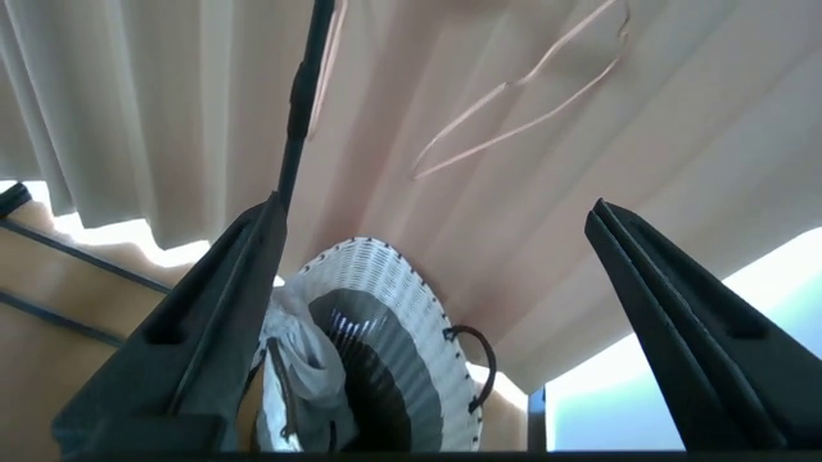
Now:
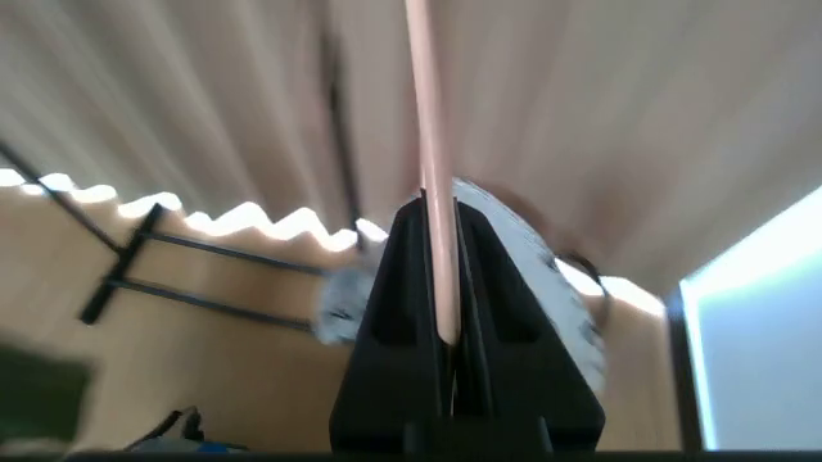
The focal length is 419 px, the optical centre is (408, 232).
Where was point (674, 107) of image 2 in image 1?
[565, 224]
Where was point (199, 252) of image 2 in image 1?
[60, 254]
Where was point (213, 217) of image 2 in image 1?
[90, 225]
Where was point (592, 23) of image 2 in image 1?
[518, 140]
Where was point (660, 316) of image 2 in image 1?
[523, 410]
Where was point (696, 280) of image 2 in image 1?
[557, 381]
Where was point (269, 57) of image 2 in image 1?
[224, 80]
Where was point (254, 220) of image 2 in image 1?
[140, 239]
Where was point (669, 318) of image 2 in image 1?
[530, 414]
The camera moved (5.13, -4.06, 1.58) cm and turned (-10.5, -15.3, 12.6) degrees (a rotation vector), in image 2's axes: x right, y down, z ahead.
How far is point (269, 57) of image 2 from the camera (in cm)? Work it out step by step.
Same point in image 1: (224, 80)
Lens distortion: small
Without the rotation = (224, 80) rotated by (10.5, 15.3, -12.6) degrees = (301, 37)
Shift in x = 301 - 269 = 32 px
Pixels from centre = 301 - 408 = -107 px
Depth = (focal length * move right - pixels from centre * move ahead) / shift = (419 * 5.13 - (-107) * 1.58) / 32 = (2149.47 - (-169.06)) / 32 = 2318.53 / 32 = 72.5 cm
